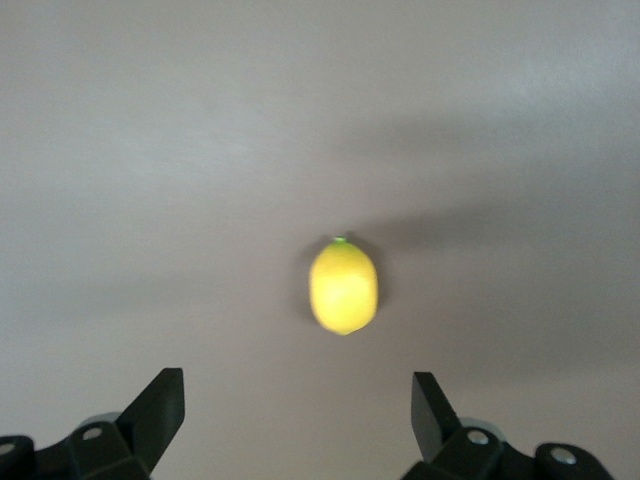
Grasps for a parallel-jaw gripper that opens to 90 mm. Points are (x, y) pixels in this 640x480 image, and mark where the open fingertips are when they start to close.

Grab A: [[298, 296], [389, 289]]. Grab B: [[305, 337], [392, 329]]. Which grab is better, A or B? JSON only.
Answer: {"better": "A", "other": "slips"}

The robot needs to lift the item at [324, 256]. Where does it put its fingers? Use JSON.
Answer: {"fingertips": [[301, 286], [385, 285]]}

